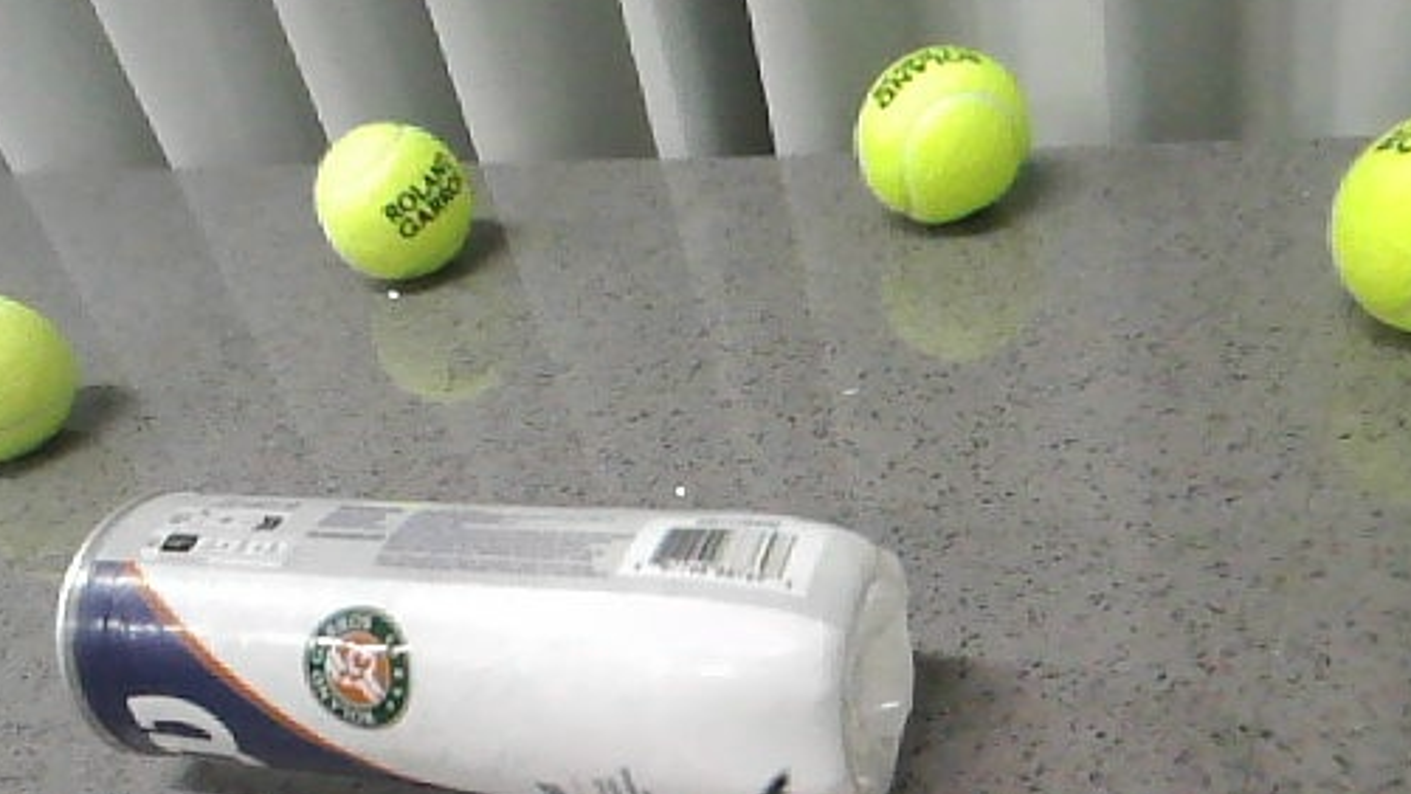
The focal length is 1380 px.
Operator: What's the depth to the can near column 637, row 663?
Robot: Maybe 29.7 cm.
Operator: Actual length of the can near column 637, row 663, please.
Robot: Probably 21.4 cm.
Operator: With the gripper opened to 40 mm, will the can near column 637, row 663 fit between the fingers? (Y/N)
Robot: N
